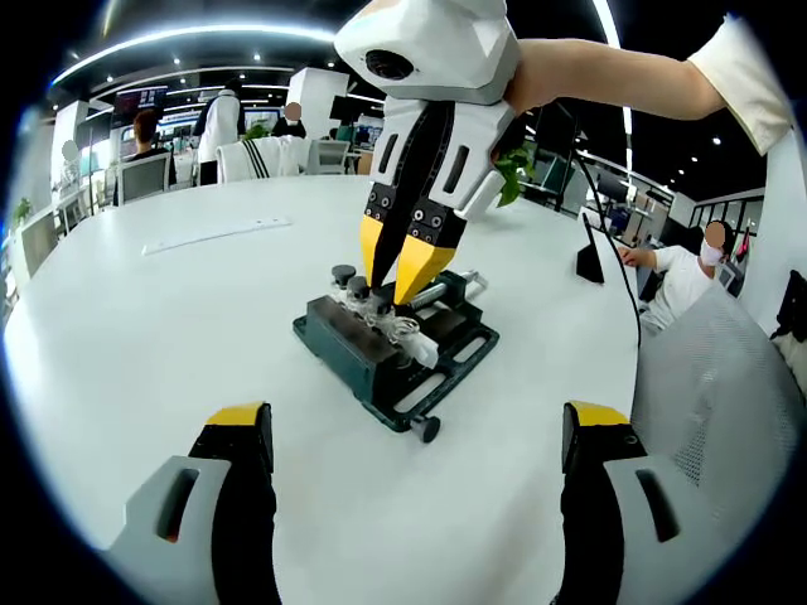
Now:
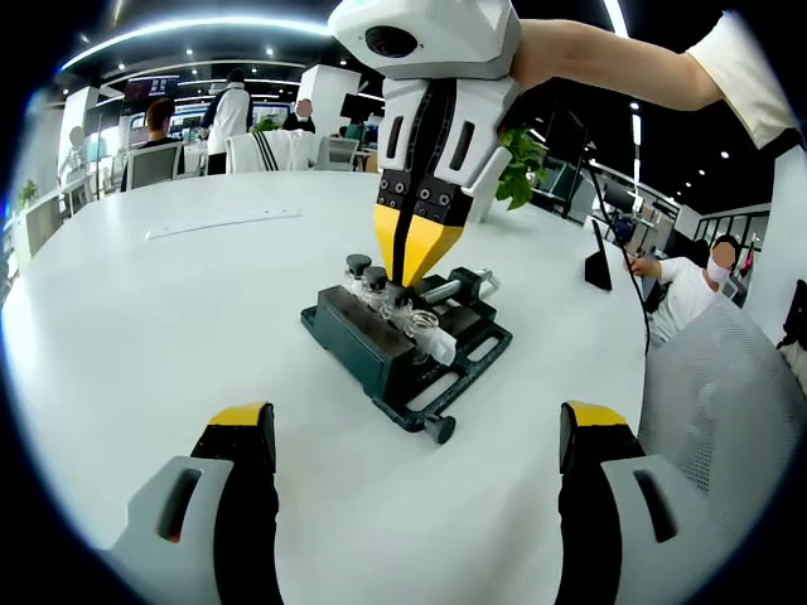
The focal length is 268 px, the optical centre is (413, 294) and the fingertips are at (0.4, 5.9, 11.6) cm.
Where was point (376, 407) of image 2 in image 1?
[365, 410]
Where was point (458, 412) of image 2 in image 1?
[443, 412]
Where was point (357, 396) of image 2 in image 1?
[347, 399]
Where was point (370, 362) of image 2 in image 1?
[356, 368]
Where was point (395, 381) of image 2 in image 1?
[381, 385]
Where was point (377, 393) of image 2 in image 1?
[366, 397]
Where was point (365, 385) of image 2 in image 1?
[354, 389]
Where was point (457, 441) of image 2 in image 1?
[444, 441]
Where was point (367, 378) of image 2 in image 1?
[355, 383]
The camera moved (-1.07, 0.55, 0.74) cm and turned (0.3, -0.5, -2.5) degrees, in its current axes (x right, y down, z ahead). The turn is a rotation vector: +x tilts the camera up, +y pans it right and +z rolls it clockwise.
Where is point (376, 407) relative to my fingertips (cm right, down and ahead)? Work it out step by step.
Match in image 1: (365, 410)
Lens distortion: too large to triangulate
Estimated depth ≈ 15.7 cm
Right of the camera ≈ -2.3 cm
Down from the camera ≈ 7.1 cm
From the fingertips = (right, down, depth) − fingertips = (-2.3, 7.1, 15.7) − (0.4, 5.9, 11.6) = (-2.7, 1.2, 4.1) cm
If I closed now, would that point be between the fingertips? no
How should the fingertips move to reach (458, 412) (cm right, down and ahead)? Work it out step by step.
Match in image 1: (443, 412)
Lens distortion: too large to triangulate
Estimated depth ≈ 16.6 cm
Right of the camera ≈ 3.0 cm
Down from the camera ≈ 8.0 cm
From the fingertips = (right, down, depth) − fingertips = (3.0, 8.0, 16.6) − (0.4, 5.9, 11.6) = (2.6, 2.1, 5.0) cm
If I closed now, would that point be between the fingertips? no
